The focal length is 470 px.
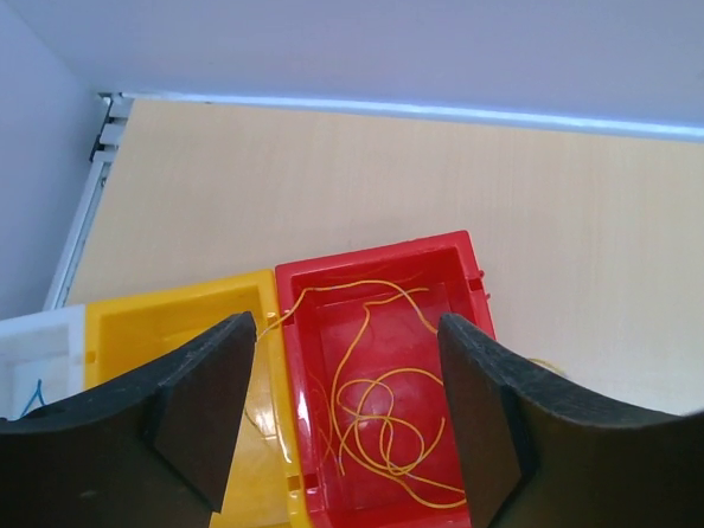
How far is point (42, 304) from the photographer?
1.333 feet

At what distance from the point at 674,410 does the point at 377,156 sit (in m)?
0.284

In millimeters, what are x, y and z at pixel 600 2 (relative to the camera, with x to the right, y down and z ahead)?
(149, -156, 273)

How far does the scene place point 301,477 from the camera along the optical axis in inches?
9.63

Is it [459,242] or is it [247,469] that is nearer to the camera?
[459,242]

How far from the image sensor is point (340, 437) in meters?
0.315

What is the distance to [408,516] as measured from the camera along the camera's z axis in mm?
269

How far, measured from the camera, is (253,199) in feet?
1.267

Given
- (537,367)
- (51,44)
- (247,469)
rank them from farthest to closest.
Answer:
(51,44), (247,469), (537,367)

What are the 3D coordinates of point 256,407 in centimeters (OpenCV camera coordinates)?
(-6.8, 10.3, 33.1)

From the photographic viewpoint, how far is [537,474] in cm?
6.7

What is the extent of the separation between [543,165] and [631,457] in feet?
1.177

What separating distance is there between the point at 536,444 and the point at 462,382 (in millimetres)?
49

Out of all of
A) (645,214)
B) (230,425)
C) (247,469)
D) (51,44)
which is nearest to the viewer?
(230,425)

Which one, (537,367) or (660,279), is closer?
(537,367)

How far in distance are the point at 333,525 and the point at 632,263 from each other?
0.275 meters

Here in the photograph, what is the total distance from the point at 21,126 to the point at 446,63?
0.337 m

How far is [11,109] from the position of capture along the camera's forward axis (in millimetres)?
364

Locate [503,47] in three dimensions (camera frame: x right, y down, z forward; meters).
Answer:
(0.106, -0.151, 0.321)

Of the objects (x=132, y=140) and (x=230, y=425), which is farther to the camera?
(x=132, y=140)

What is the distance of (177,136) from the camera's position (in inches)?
16.29

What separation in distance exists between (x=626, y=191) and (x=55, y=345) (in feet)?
1.400

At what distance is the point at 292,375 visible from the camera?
261 millimetres
